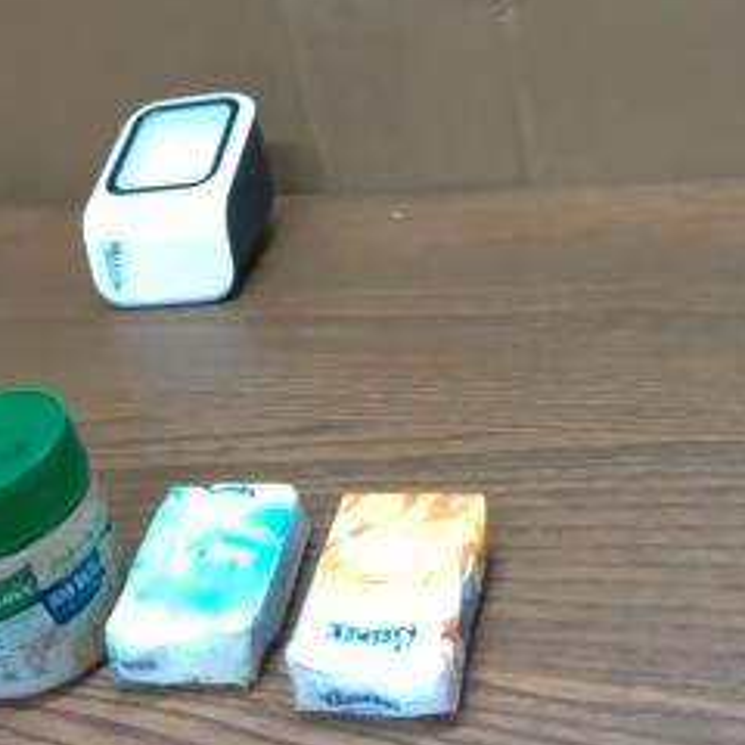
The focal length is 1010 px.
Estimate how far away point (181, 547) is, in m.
0.353
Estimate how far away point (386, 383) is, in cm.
47.7
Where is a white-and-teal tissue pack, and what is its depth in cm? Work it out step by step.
Pixel: (197, 622)
Edge pixels: (175, 685), (238, 486)
Size in pixels = √((238 − 175)² + (685 − 486)²) = 209 px
True size ≈ 7.2 cm
Distance = focal length × true size / size in pixels = 1010 × 7.2 / 209 = 34.8 cm
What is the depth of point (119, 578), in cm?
35.4
